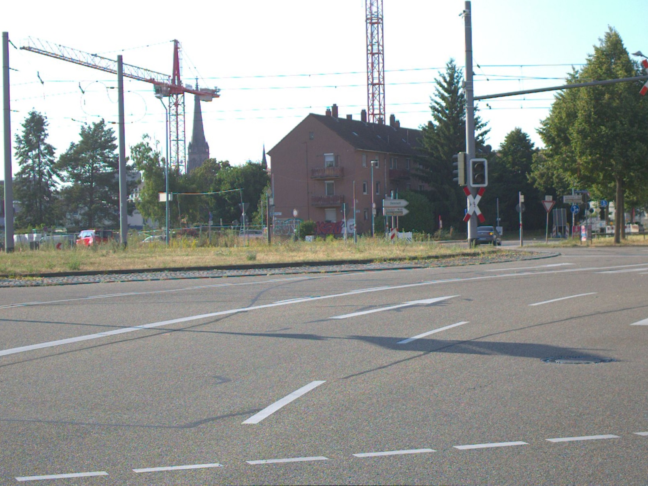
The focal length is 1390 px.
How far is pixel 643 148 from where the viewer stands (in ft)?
250

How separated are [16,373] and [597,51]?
229 ft

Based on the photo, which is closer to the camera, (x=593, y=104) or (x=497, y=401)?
(x=497, y=401)

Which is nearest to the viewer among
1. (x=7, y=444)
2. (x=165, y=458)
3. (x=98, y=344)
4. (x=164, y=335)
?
(x=165, y=458)

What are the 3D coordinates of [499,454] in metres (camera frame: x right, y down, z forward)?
(1.13, 1.35, 8.93)

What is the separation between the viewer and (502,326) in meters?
18.7

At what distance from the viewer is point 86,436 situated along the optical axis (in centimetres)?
960

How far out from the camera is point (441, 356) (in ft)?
49.0

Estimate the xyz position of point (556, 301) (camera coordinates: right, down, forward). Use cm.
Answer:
(380, 95, 2267)

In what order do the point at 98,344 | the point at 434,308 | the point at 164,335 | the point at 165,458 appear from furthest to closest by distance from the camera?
the point at 434,308 → the point at 164,335 → the point at 98,344 → the point at 165,458

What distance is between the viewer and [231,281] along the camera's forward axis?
96.5 feet

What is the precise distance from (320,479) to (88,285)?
21.1 m

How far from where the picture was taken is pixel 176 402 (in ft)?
37.8

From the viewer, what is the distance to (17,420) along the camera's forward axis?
10.4m

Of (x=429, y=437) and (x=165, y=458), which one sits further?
(x=429, y=437)

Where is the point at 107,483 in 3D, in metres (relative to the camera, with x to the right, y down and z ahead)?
(-1.24, 1.37, 7.96)

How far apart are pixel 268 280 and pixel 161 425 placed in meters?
19.4

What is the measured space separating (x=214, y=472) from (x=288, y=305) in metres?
14.5

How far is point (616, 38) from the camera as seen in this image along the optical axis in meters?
79.6

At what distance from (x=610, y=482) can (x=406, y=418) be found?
2.70 m

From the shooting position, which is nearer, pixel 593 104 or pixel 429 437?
pixel 429 437

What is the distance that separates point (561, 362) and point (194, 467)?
22.6ft

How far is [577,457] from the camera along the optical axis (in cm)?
884
